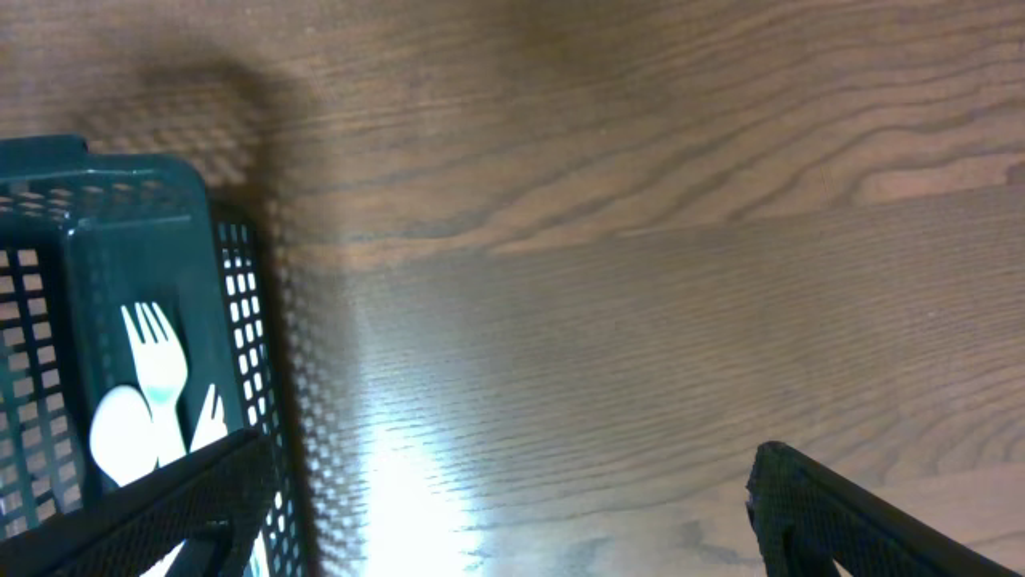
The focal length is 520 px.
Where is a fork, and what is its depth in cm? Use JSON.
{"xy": [157, 355], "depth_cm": 27.6}
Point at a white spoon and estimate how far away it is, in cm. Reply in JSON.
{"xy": [122, 446], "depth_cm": 27.3}
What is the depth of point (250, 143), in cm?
28.3
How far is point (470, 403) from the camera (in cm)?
30.3
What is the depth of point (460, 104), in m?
0.290
